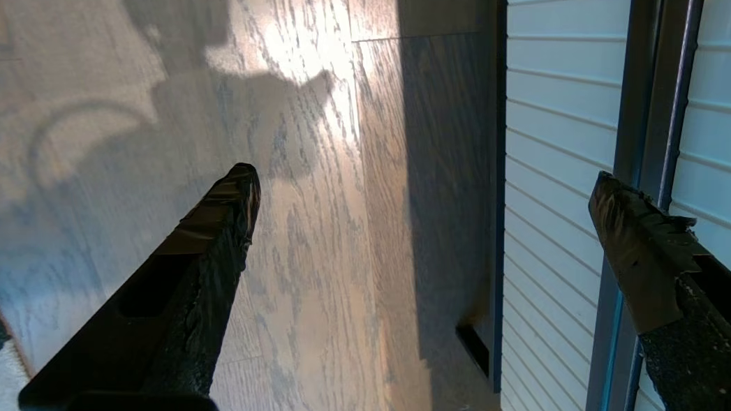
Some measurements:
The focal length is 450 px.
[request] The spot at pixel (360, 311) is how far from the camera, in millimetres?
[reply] 500 millimetres.
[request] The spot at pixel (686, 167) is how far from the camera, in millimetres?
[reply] 175 millimetres.
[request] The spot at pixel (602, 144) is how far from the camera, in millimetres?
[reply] 223 millimetres.
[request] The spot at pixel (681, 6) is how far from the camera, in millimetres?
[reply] 159 millimetres.
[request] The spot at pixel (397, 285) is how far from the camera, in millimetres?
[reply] 499 millimetres.
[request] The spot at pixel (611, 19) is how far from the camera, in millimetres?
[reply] 201 millimetres.
